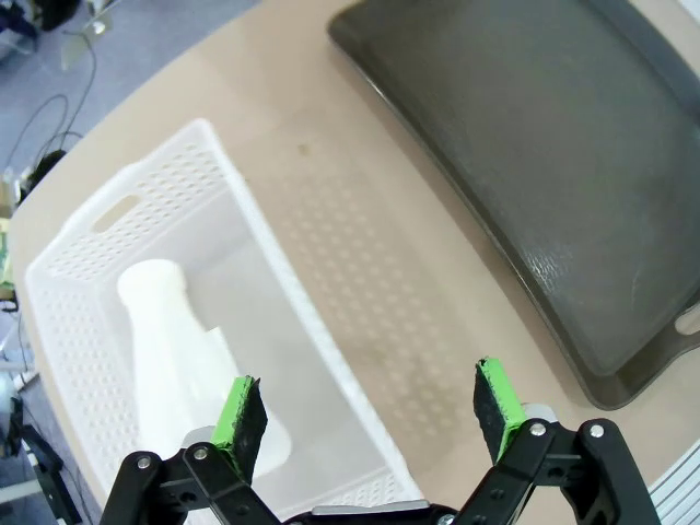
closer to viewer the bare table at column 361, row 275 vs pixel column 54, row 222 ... the bare table at column 361, row 275
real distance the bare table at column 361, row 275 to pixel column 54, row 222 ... 345 mm
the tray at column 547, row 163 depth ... 284 mm
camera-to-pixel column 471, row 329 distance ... 277 mm
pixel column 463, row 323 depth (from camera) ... 279 mm
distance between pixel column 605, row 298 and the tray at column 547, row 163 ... 117 mm
